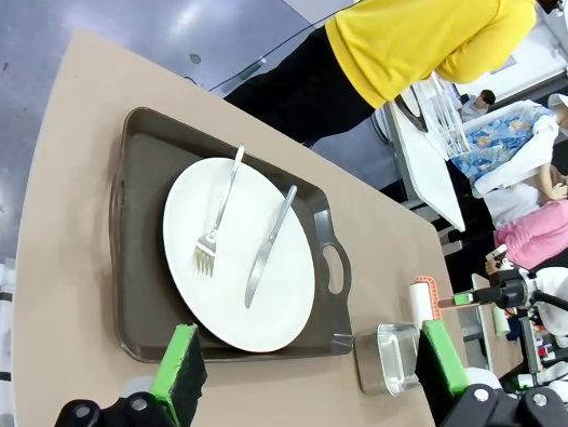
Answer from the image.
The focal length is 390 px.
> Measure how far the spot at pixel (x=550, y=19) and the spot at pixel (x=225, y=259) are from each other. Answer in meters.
5.613
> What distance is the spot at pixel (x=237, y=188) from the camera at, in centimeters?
52.5
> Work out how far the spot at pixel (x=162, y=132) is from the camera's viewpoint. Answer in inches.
18.3
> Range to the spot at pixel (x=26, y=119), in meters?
1.118
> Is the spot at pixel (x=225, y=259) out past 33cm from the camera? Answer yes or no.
Yes.
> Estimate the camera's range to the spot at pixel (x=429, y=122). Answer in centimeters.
171.1
